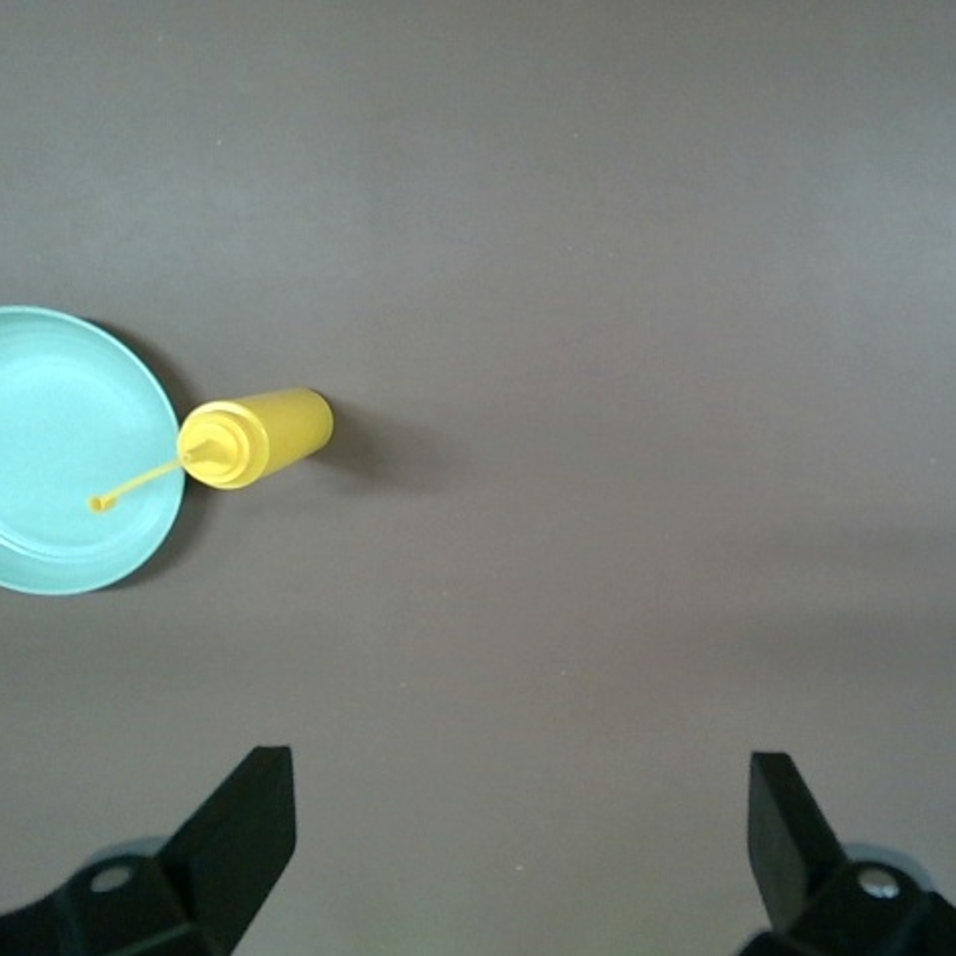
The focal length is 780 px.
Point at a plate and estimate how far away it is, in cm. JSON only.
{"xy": [21, 452], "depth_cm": 54.6}
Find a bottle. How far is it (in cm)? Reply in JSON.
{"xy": [262, 436], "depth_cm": 42.4}
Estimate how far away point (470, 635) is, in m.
0.58
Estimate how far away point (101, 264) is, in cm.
52.9
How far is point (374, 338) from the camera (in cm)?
54.1
